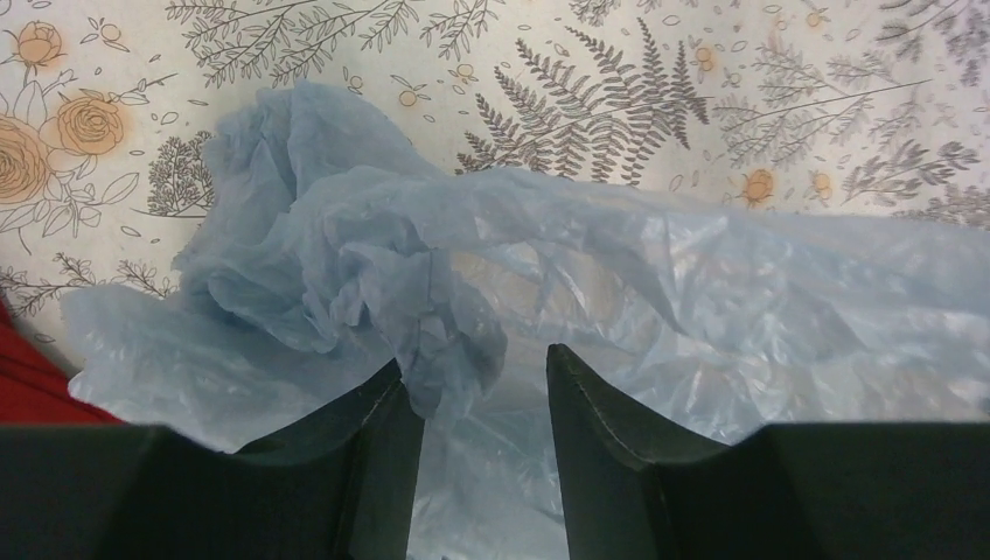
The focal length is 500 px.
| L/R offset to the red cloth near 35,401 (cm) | left by 19.3 |
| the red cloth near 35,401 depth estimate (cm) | 21.0 |
